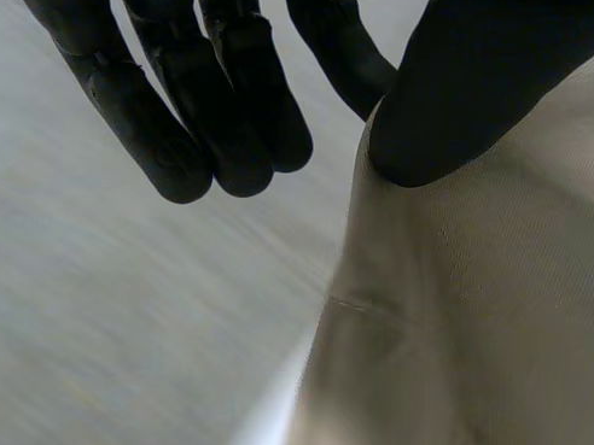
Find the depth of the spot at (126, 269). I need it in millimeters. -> about 547 mm
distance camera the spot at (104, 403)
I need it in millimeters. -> about 546 mm
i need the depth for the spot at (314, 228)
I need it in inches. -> about 24.9 in
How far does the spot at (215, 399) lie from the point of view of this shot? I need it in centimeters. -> about 59.4 cm
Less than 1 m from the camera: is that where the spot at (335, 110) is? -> yes
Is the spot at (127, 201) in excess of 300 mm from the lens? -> yes
